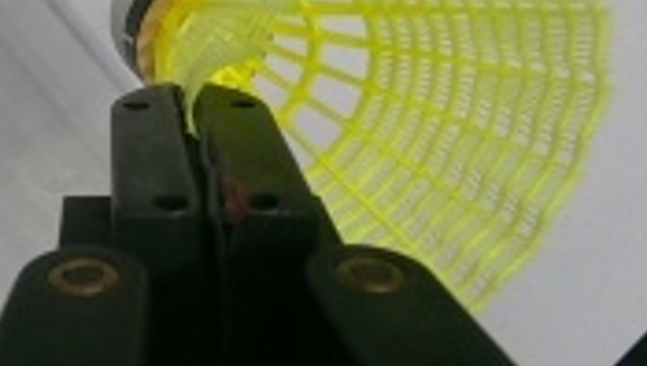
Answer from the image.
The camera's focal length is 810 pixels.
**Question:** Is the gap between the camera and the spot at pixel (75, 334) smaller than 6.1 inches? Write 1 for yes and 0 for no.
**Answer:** 1

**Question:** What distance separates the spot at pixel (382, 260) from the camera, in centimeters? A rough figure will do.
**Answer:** 9 centimeters

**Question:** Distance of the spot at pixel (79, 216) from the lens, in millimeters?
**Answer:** 96 millimeters

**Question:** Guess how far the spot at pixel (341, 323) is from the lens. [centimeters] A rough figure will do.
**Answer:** 8 centimeters

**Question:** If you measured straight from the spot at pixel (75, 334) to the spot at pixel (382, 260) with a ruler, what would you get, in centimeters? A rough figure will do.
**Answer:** 3 centimeters

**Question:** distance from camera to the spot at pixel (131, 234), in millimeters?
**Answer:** 84 millimeters

